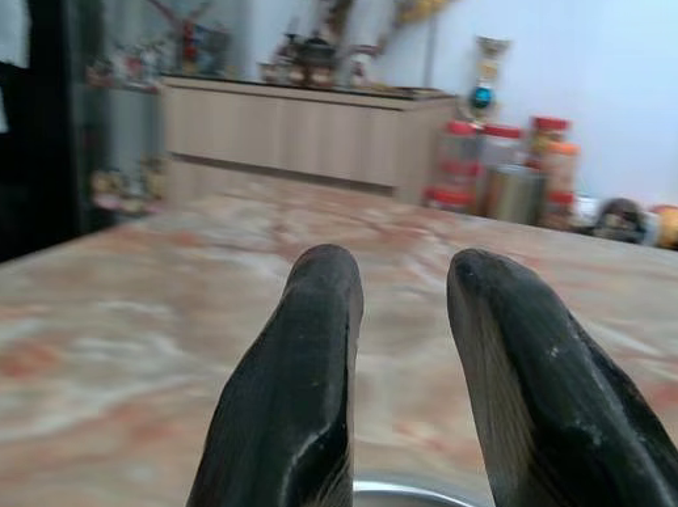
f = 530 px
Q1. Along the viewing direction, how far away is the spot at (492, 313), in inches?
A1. The scene depth at the spot at (492, 313) is 3.0 inches.

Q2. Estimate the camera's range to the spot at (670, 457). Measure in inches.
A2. The image puts the spot at (670, 457) at a depth of 2.4 inches.

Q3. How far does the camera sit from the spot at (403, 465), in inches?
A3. Measured from the camera, the spot at (403, 465) is 12.5 inches away.

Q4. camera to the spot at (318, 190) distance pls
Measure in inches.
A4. From where the picture was taken, the spot at (318, 190) is about 37.4 inches away.

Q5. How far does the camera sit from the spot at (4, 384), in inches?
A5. The z-distance from the camera to the spot at (4, 384) is 14.3 inches.

